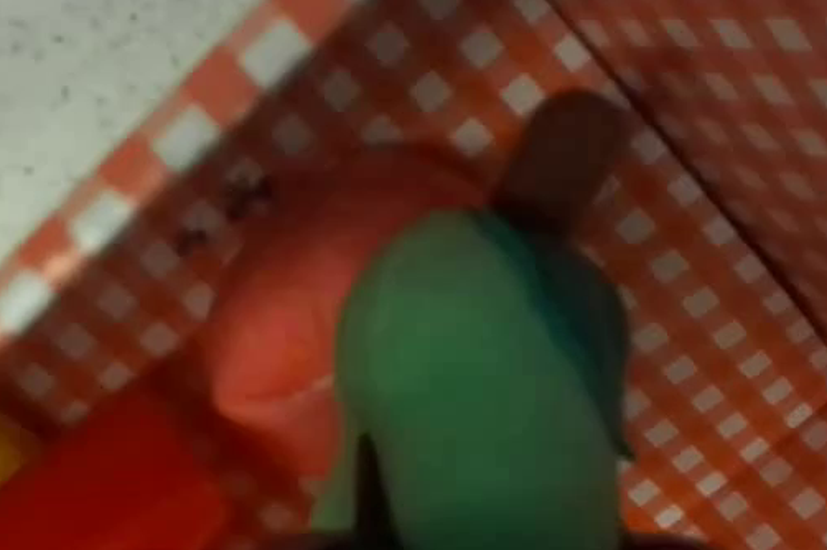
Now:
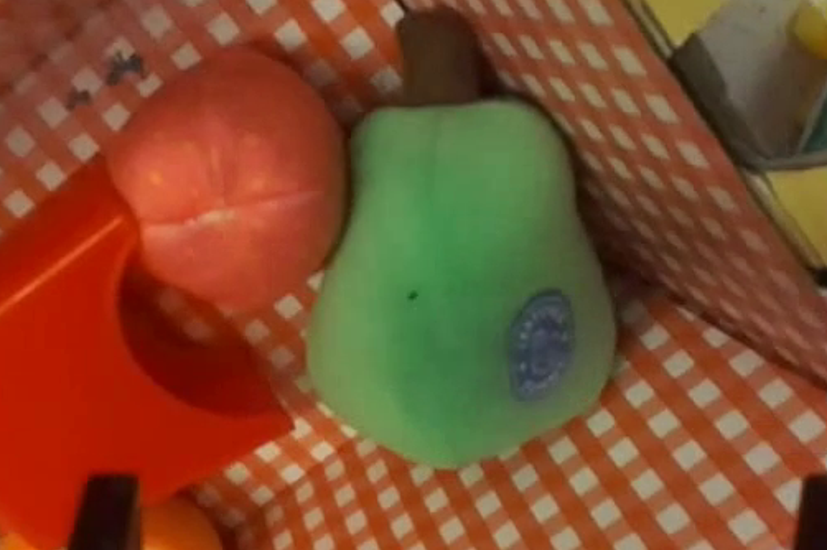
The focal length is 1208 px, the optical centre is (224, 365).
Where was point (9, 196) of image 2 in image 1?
[103, 370]
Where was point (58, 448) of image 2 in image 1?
out of view
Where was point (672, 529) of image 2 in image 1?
out of view
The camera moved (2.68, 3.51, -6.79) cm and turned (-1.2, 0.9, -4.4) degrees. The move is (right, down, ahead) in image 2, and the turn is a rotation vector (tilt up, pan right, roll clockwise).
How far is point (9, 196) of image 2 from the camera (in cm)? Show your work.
Match in image 1: (103, 370)
Lens distortion: small
Without the rotation = (103, 370) rotated by (1.2, -0.9, 4.4) degrees = (85, 335)
Shift in y = 335 - 196 = 139 px
Pixels from centre = 335 - 365 = -30 px
Depth = (focal length * move down - pixels from centre * move ahead) / shift = (1208 * 3.51 - (-30) * (-6.79)) / 139 = (4240.08 - 203.7) / 139 = 4036.38 / 139 = 29.0 cm
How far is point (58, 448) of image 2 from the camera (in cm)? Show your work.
Match in image 1: out of view, so can't triangulate
Estimated depth: about 26.6 cm
